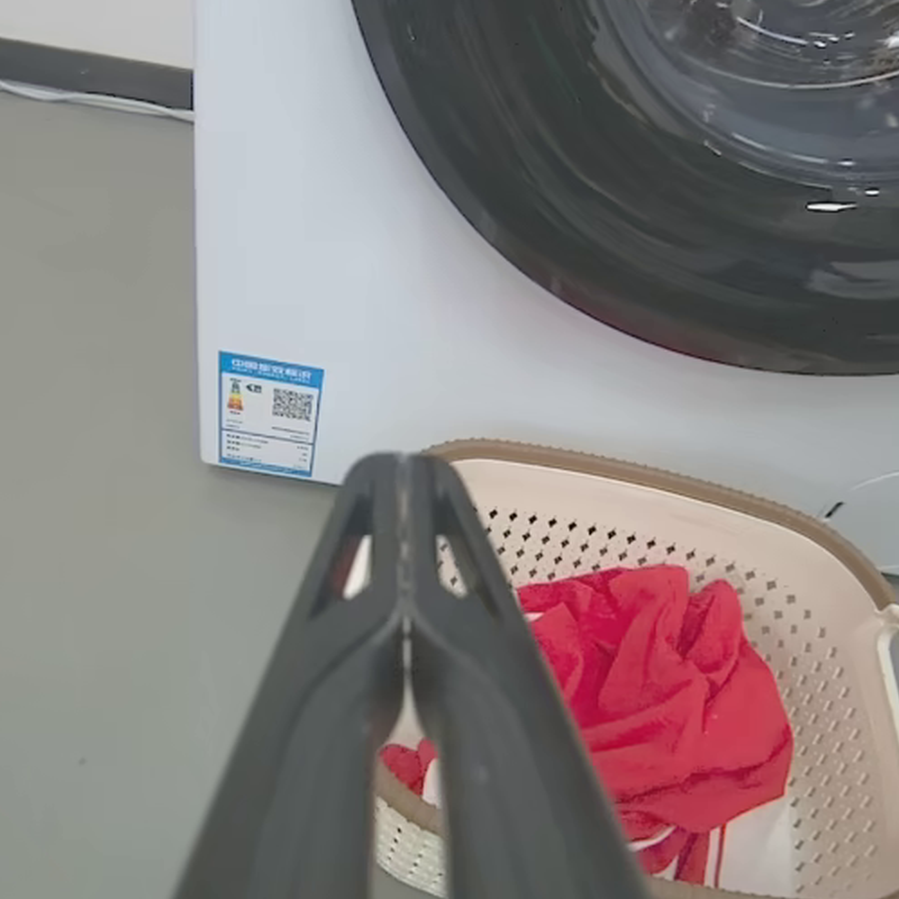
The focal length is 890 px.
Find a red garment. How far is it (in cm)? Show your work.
Location: (663, 676)
Edges: (615, 570), (729, 821)
Size in the image = sqrt((729 - 615)^2 + (821 - 570)^2) = 276 px
Real size ≈ 16.2 cm
Distance from the camera = focal length * real size / size in the image = 890 * 16.2 / 276 = 52.2 cm
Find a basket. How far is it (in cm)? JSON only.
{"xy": [584, 514], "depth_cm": 55.8}
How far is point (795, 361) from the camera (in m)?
0.476
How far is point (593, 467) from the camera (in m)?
0.530
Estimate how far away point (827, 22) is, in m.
0.419
